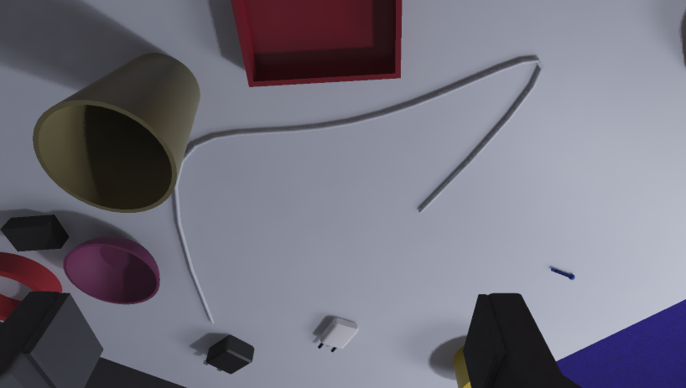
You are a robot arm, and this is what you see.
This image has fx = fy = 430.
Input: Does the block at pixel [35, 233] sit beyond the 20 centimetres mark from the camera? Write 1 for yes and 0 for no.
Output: 1
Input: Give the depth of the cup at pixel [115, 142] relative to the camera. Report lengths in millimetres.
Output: 323 millimetres
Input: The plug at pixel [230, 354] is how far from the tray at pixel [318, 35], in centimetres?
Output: 41.3 centimetres
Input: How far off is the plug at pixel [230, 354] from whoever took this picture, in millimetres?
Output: 548 millimetres
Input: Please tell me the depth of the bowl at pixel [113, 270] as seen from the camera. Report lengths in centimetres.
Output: 47.6 centimetres
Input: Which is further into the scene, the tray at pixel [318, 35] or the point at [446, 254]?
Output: The point at [446, 254]
